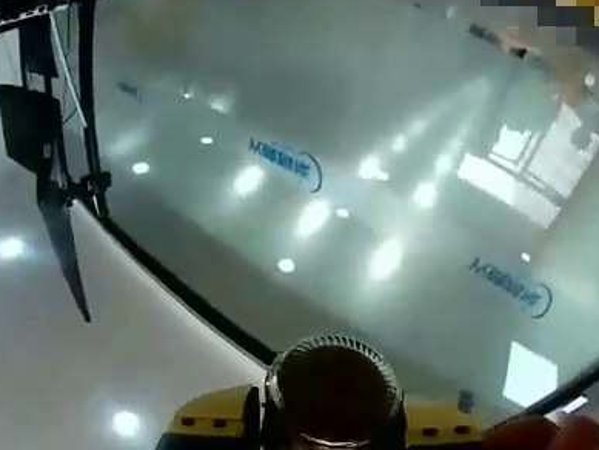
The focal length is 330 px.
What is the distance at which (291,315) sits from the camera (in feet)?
3.821

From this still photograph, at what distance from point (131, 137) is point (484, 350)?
1538 mm

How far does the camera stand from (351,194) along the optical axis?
2.556 ft

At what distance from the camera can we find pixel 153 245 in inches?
63.79

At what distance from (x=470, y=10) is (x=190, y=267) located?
1439mm

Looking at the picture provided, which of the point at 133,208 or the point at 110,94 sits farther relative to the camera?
the point at 133,208

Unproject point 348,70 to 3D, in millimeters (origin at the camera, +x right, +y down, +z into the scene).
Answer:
(100, -332, 637)

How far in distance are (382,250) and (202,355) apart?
1058mm

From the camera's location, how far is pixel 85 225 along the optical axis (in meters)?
1.863

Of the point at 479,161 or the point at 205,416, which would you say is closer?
the point at 205,416

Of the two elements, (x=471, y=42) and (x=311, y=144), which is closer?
(x=471, y=42)

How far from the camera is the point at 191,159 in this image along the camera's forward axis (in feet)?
3.551

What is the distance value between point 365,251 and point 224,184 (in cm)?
50.7

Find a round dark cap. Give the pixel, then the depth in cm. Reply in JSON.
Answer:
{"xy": [334, 393], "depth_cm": 7.9}

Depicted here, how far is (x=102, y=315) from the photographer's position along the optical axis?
1.458 meters

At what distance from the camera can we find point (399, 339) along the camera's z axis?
2.981ft

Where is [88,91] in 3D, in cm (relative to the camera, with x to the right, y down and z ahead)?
(-50.8, -31.8, 61.0)

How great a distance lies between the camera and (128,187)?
1.493 m
